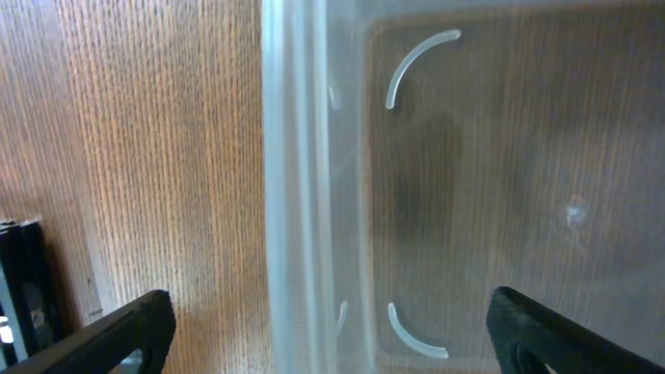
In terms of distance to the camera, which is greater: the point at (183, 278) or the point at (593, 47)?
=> point at (183, 278)
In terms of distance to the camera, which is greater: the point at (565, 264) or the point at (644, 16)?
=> point at (565, 264)
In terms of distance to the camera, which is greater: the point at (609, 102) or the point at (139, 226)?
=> point at (139, 226)
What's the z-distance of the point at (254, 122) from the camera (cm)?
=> 15
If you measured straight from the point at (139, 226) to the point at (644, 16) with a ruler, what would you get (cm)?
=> 23
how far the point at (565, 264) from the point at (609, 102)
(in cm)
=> 7
